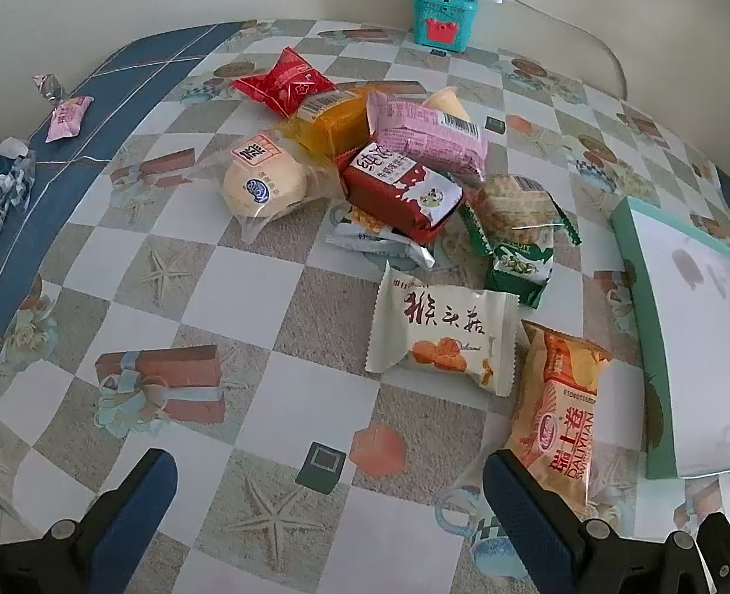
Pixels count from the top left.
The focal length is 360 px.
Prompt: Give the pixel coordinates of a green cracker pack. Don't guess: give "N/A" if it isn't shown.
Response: 518,238

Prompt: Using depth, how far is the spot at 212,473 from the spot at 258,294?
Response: They're about 11.2 centimeters apart.

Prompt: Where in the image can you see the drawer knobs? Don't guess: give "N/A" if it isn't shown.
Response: N/A

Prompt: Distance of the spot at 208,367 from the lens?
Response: I'd estimate 19.6 centimeters.

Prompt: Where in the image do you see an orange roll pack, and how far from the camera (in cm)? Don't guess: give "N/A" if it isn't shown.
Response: 560,409, 15.7 centimeters

